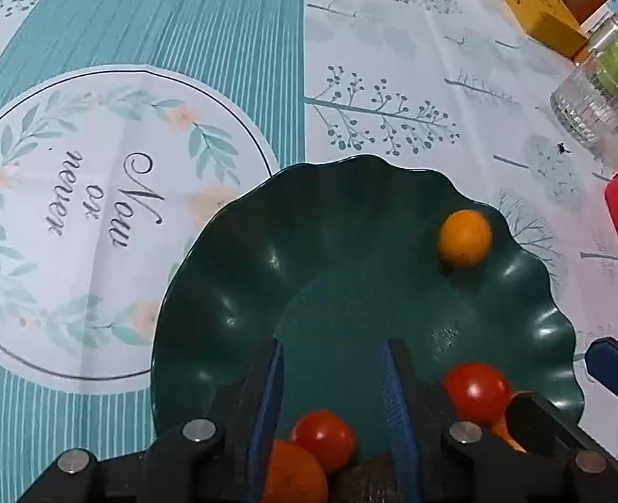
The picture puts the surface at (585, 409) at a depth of 242 millimetres.
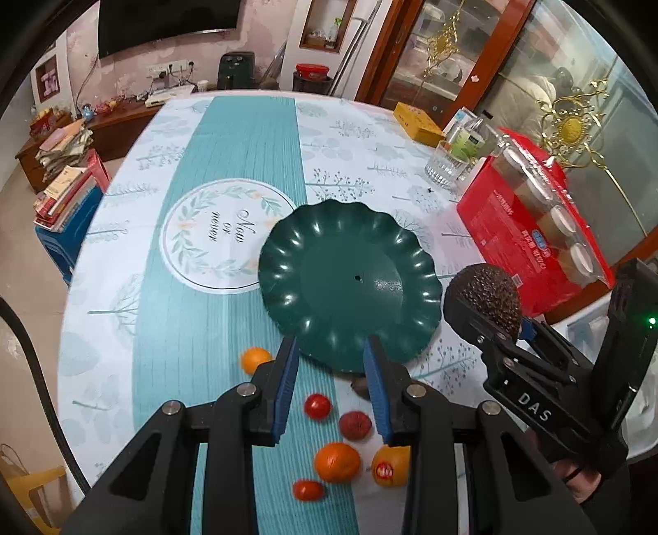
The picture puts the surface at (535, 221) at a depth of 297 millimetres.
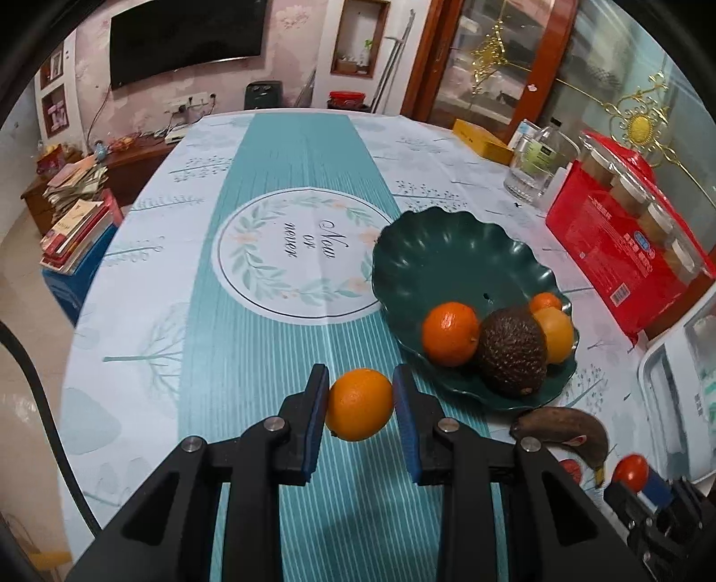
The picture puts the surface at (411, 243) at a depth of 276 millimetres.
